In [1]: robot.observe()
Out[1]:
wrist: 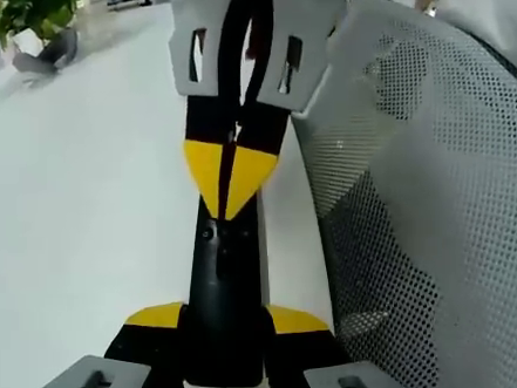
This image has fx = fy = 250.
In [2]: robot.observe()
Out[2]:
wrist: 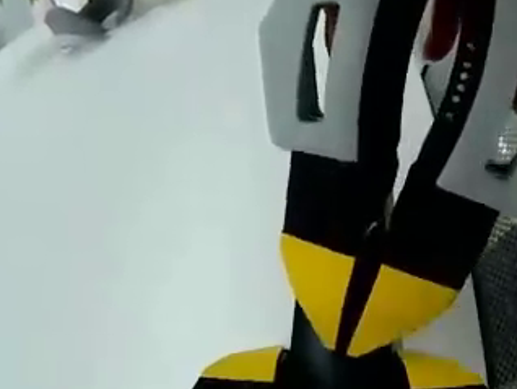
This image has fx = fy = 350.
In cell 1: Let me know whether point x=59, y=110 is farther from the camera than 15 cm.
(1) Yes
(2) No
1
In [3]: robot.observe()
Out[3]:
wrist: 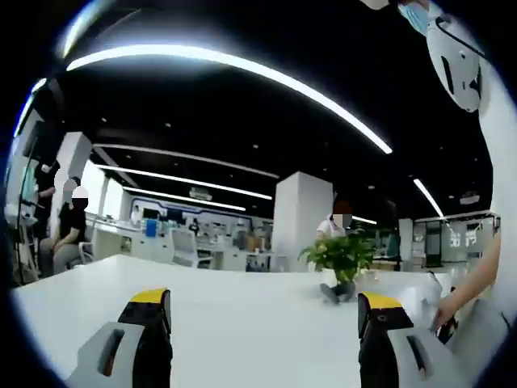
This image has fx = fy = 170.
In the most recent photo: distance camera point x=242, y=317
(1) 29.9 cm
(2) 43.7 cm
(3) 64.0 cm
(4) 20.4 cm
2
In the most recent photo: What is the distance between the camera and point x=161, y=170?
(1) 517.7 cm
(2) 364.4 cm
2
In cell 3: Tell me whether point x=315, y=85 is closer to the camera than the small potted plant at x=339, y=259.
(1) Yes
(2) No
2
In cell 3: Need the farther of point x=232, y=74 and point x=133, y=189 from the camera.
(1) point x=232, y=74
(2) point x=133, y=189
2
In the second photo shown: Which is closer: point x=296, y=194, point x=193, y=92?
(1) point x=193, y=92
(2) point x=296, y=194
2
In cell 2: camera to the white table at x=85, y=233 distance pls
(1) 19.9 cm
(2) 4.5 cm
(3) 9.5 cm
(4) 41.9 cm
1
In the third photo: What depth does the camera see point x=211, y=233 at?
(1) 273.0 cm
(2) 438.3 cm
2
